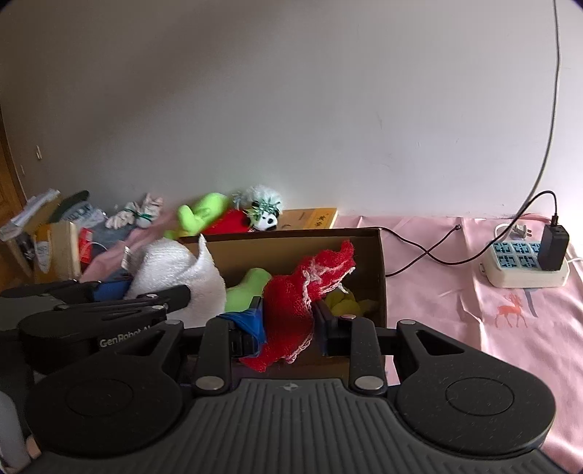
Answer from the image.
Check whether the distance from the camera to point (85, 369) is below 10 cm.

yes

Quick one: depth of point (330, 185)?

~61.4 cm

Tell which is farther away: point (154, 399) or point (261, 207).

point (261, 207)

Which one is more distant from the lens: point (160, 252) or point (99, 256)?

point (99, 256)

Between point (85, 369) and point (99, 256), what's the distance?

~78.9 cm

